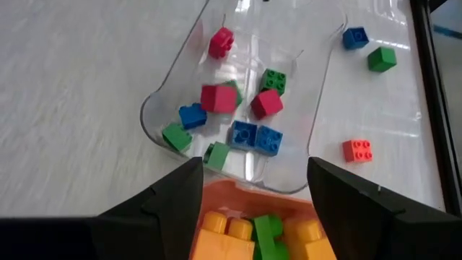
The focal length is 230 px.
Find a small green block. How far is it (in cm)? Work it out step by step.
Pixel: (177, 137)
Edge pixels: (167, 127), (188, 148)
Size in pixels = √((188 - 167)² + (148 - 127)²) = 30 px
Real size ≈ 3.5 cm
Depth = focal length · real size / size in pixels = 230 · 3.5 / 30 = 26.8 cm
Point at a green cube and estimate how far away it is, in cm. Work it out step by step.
Pixel: (382, 57)
Edge pixels: (380, 47), (383, 70)
Size in pixels = √((383 - 380)² + (70 - 47)²) = 23 px
Real size ≈ 4.1 cm
Depth = focal length · real size / size in pixels = 230 · 4.1 / 23 = 41.0 cm
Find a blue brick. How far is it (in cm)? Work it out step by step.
Pixel: (193, 115)
Edge pixels: (180, 119), (205, 112)
Size in pixels = √((205 - 180)² + (119 - 112)²) = 26 px
Real size ≈ 3.2 cm
Depth = focal length · real size / size in pixels = 230 · 3.2 / 26 = 28.3 cm
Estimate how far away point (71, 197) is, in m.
0.266
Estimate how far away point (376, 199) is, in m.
0.064
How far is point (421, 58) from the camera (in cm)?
44.9
